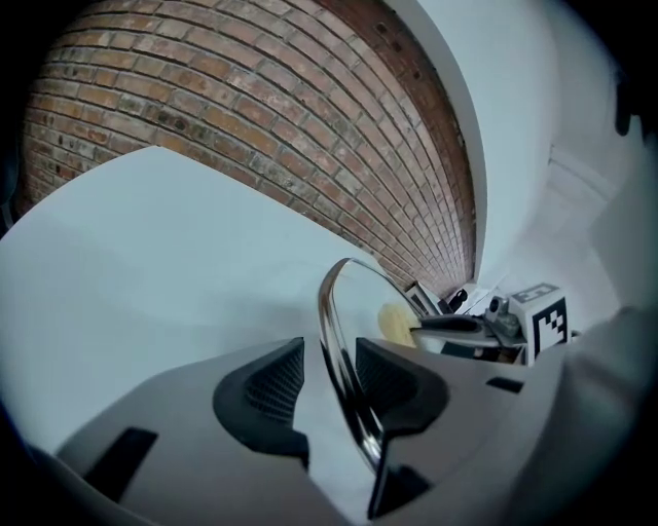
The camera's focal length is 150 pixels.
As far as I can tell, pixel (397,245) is 869 millimeters from the camera.
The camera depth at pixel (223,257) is 169 millimeters.
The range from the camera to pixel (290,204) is 516 millimeters.
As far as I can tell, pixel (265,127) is 332 millimeters from the camera.
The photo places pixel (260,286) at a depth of 182 millimeters.
